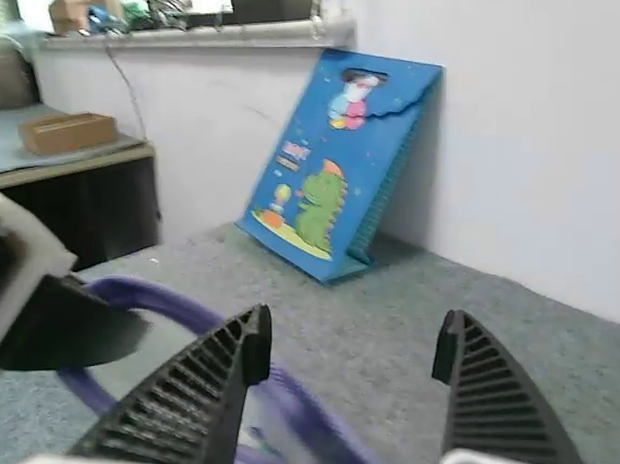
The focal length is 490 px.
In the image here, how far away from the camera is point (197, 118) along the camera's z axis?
972mm

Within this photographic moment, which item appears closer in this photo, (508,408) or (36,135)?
(508,408)

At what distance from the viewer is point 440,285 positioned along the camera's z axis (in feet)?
1.728

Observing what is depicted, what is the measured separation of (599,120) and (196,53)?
2.323ft

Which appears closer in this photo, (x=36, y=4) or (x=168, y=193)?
(x=168, y=193)

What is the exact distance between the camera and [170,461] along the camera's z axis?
0.078 metres

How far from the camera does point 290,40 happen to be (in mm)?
667

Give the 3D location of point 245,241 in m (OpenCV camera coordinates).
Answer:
(-0.086, 0.012, 0.656)

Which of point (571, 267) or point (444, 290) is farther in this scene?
point (444, 290)

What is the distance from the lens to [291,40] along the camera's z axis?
0.667 meters

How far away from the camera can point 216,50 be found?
85.5 cm

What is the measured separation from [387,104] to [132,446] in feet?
1.693

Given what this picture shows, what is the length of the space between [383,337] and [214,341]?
36.3cm

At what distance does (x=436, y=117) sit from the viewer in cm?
54.9

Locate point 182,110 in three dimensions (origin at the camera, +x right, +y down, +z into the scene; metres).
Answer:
(-0.262, -0.250, 1.010)

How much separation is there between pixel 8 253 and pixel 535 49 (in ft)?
1.542

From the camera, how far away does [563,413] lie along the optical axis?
0.361 meters

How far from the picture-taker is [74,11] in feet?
4.821

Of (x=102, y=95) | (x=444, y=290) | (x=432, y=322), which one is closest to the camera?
(x=432, y=322)

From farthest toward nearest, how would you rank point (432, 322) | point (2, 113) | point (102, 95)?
point (2, 113)
point (102, 95)
point (432, 322)

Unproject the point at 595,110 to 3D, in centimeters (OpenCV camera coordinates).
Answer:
(24.7, -10.5, 42.3)

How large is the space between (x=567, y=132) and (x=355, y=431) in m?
0.322

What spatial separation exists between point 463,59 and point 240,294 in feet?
1.124
